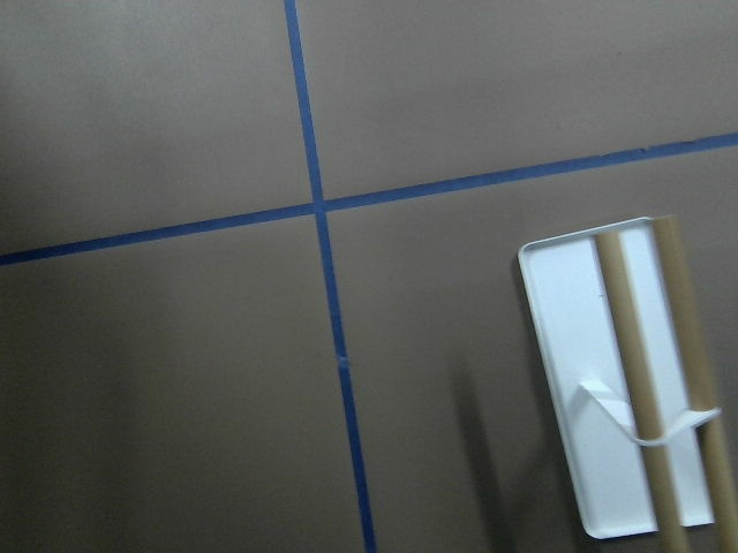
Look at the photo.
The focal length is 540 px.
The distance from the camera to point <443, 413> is forty-five centimetres.
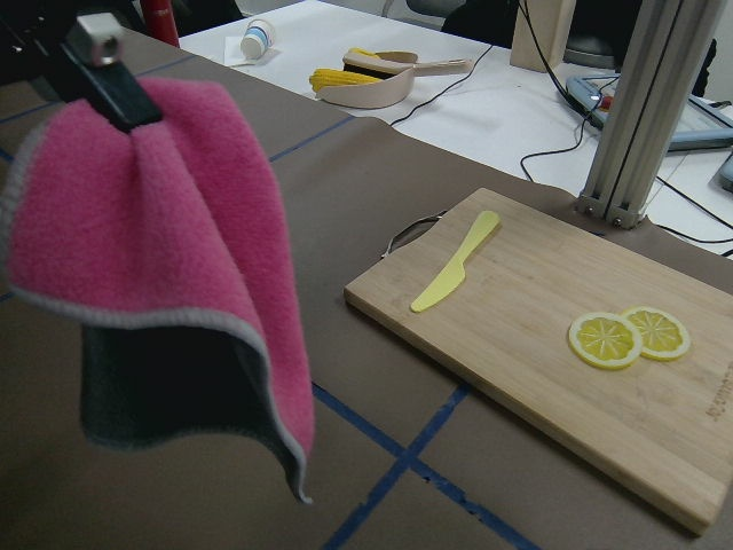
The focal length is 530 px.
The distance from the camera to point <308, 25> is one hundred forty-seven centimetres.
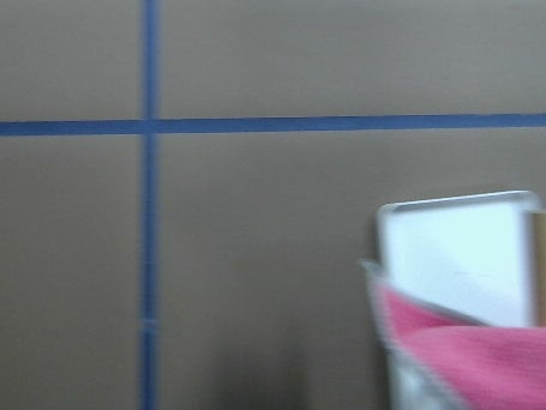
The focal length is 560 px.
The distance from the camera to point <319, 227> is thirty-nine centimetres.
